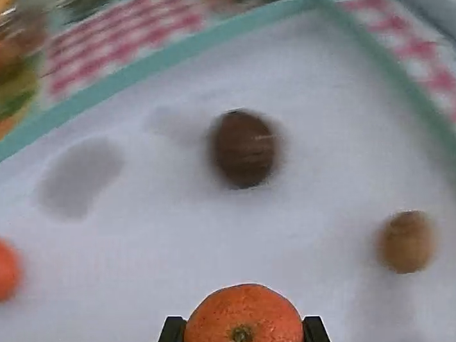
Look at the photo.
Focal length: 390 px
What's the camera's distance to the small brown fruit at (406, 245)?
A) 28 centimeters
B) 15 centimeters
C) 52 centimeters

B) 15 centimeters

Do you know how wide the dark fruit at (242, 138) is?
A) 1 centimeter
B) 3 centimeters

B) 3 centimeters

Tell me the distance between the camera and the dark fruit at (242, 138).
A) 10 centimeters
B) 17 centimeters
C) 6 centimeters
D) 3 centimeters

B) 17 centimeters

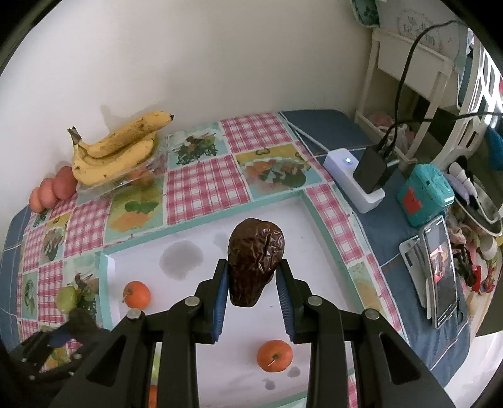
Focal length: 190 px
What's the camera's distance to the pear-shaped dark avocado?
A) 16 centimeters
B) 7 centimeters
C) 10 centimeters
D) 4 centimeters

C) 10 centimeters

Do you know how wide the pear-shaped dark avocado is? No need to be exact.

3 centimeters

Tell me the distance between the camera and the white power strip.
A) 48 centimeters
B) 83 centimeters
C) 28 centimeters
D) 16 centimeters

C) 28 centimeters

